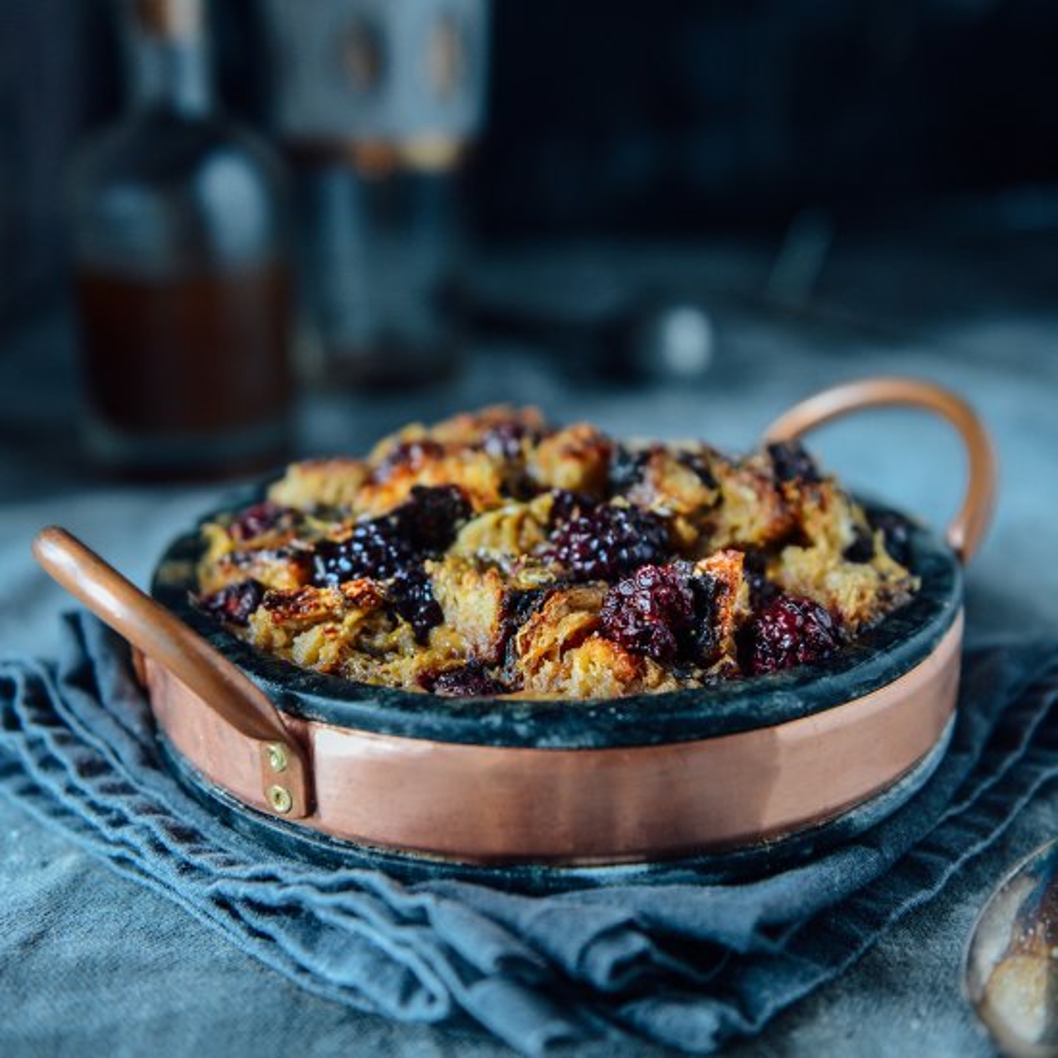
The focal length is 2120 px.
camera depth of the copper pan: 0.40 m
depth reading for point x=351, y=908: 0.41 m
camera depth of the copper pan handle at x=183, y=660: 0.40 m
